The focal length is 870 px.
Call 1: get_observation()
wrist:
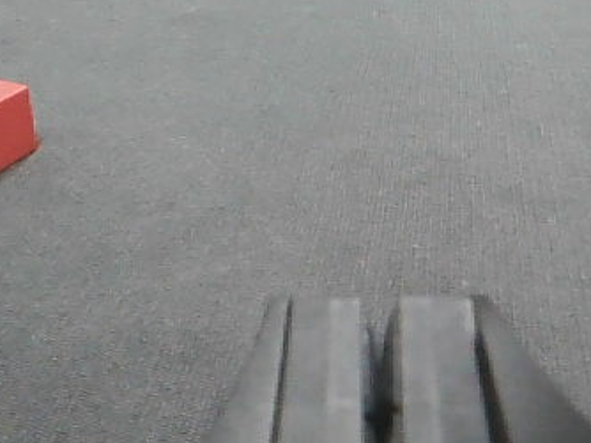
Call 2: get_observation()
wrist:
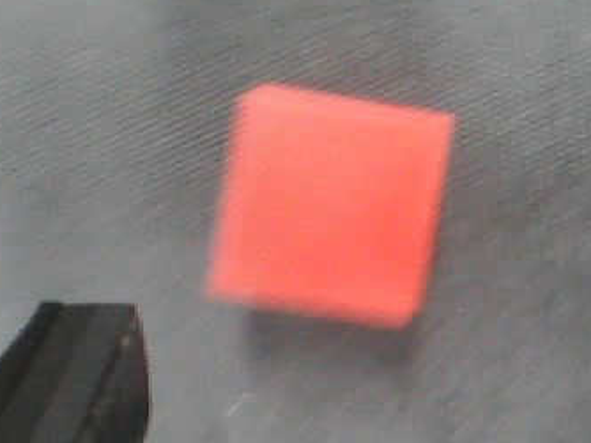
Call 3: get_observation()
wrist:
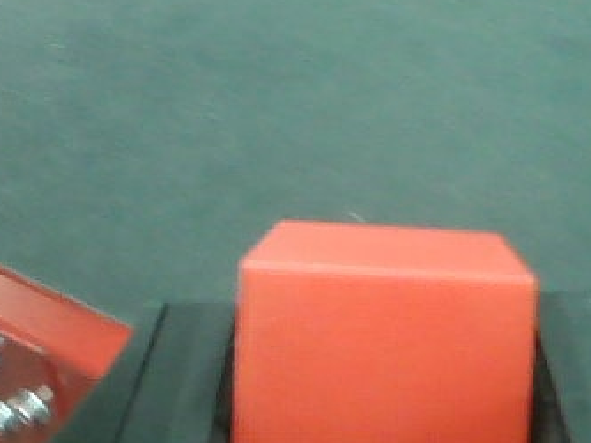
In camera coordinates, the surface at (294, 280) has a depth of 4.1 inches.
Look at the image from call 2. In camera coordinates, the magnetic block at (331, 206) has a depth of 5.7 inches.
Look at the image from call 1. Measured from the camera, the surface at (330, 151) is 17.7 inches away.
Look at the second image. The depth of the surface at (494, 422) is 7.0 inches.
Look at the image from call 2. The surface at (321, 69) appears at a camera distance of 6.8 inches.
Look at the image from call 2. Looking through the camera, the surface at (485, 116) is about 6.8 inches away.
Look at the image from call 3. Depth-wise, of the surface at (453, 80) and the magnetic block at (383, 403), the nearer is the magnetic block at (383, 403).
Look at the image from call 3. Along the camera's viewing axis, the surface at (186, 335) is 4.3 inches out.
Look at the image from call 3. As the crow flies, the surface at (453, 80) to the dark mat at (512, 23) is 4.3 inches.
